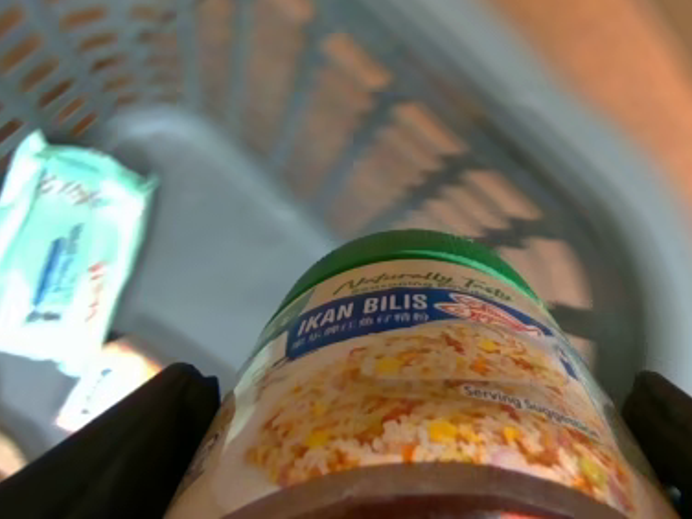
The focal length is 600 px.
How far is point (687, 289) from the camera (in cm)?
17.0
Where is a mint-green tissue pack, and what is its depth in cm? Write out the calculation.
Position in the image: (63, 242)
Edge pixels: (24, 354), (92, 152)
Apparent size = sqrt((92 - 24)^2 + (354 - 152)^2) = 213 px
Real size: about 11.6 cm
Depth = focal length * real size / apparent size = 600 * 11.6 / 213 = 32.7 cm
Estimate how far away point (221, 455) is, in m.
0.070
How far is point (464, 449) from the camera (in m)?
0.063
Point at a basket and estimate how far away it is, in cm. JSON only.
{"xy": [181, 10], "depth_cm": 27.1}
